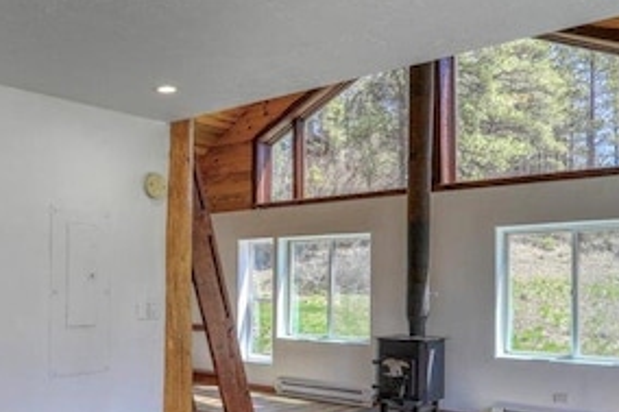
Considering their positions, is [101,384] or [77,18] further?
[101,384]

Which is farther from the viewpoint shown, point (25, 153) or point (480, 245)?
point (480, 245)

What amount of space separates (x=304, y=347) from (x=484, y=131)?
3087 mm

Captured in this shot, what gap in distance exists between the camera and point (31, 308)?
3034mm

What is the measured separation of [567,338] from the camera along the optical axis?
643cm

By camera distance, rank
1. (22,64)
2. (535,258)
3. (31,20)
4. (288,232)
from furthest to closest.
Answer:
(288,232) > (535,258) > (22,64) > (31,20)

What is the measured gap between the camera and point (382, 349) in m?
6.39

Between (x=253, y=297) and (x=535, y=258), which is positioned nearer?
(x=535, y=258)

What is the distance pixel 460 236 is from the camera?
271 inches

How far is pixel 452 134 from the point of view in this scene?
726cm

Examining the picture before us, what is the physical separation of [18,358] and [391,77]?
5.82 meters

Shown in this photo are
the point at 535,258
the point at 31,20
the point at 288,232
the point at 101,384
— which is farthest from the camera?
the point at 288,232

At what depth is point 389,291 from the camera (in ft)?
23.9

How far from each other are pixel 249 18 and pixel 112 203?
1.60 meters

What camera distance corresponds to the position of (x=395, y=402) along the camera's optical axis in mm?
6134

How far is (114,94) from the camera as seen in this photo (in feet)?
10.8

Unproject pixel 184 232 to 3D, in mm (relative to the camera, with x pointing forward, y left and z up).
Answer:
(3941, 799, -167)

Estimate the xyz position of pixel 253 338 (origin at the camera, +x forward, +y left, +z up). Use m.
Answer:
(8.33, 0.75, -1.78)

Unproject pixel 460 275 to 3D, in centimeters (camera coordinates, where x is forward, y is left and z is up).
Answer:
(685, -146, -74)

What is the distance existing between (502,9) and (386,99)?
5.31m

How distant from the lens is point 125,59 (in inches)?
109

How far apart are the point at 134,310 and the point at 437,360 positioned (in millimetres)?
3673

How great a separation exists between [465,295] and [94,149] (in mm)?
4478
